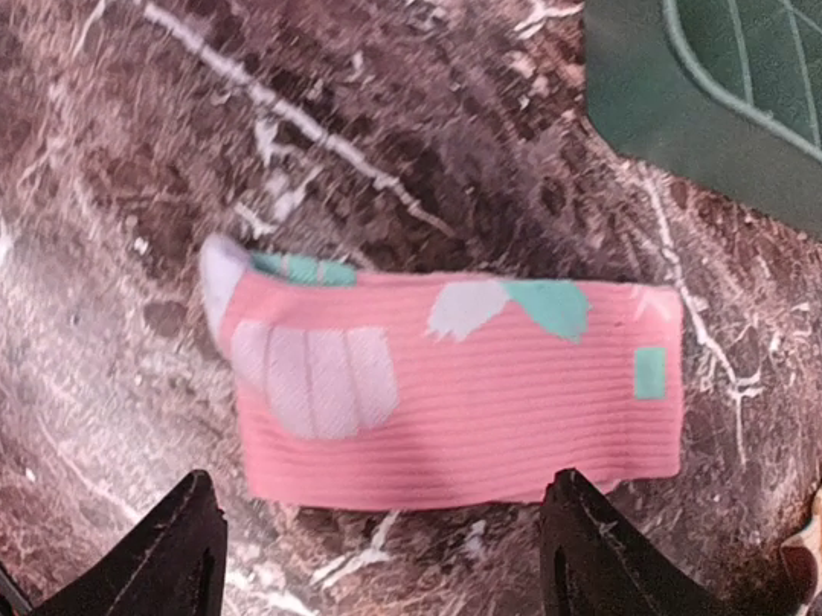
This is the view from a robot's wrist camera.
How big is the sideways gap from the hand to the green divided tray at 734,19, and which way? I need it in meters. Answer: Relative to the jaws, the side-to-side position of the green divided tray at 734,19 is 0.174 m to the right.
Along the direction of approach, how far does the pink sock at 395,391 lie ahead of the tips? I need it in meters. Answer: Depth-wise, along the approach, the pink sock at 395,391 lies in front of the fingers by 0.078 m.
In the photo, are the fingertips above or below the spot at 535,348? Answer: In the photo, the fingertips are below the spot at 535,348.
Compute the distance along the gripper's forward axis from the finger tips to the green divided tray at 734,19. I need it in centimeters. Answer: The axial distance from the jaws to the green divided tray at 734,19 is 16.8 cm.
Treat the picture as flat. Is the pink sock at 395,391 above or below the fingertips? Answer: In the picture, the pink sock at 395,391 is above the fingertips.
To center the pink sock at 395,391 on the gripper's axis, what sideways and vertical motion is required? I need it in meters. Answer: In the gripper's frame, pointing the fingers straight at the pink sock at 395,391 calls for a shift of 0.005 m to the right and 0.029 m down.
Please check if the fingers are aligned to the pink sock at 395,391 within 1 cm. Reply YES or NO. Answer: NO
